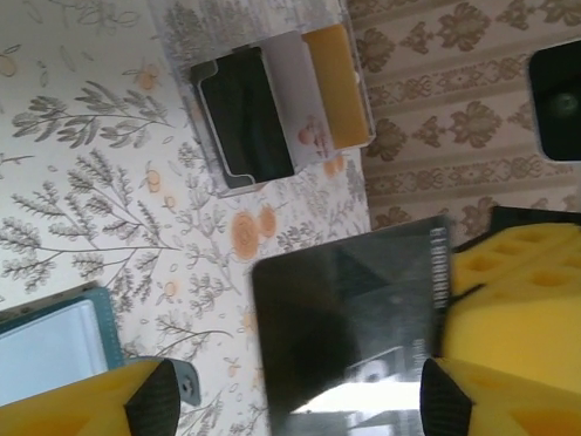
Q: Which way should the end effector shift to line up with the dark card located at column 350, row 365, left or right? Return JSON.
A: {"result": "right"}
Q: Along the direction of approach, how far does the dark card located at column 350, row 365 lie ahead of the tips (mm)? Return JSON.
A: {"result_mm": 8}
